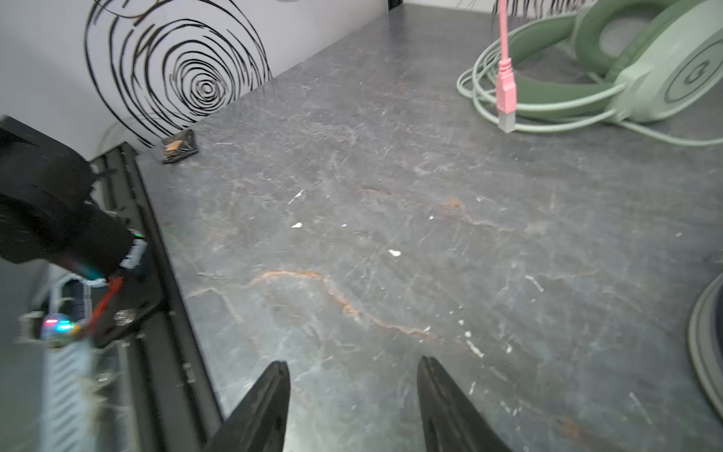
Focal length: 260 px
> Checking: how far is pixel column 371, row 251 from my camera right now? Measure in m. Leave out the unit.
0.259
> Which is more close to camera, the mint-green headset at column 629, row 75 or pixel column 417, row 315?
pixel column 417, row 315
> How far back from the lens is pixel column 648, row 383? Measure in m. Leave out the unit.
0.173
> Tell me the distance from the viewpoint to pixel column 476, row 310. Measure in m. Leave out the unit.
0.212
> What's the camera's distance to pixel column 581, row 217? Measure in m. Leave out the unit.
0.249
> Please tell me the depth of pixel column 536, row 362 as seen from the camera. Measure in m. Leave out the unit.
0.187
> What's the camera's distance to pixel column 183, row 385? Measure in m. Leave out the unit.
0.208
